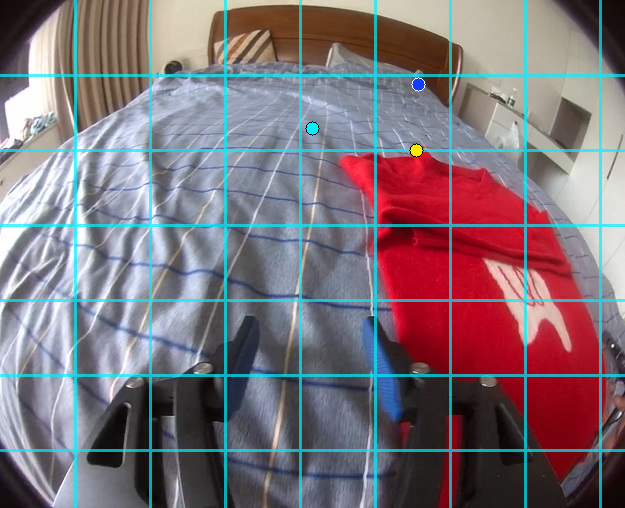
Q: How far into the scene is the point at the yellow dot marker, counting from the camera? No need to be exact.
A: Roughly 37 centimeters.
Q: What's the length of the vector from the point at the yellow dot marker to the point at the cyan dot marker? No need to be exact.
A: Roughly 19 centimeters.
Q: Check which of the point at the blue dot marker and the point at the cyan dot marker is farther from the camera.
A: The point at the blue dot marker.
